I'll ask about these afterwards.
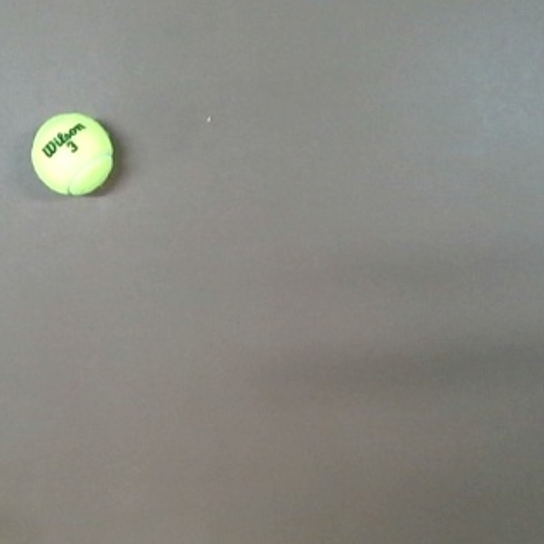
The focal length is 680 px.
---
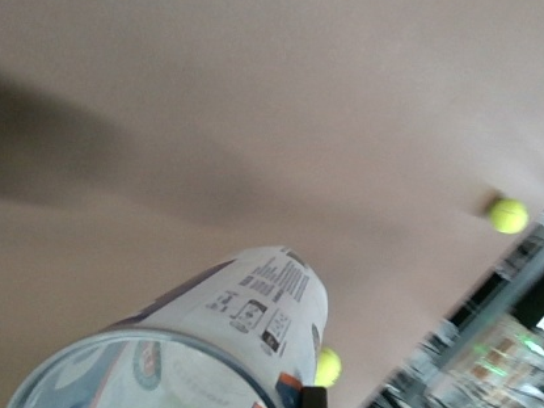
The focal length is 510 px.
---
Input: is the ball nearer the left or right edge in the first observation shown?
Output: Left.
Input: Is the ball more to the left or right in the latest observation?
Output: Right.
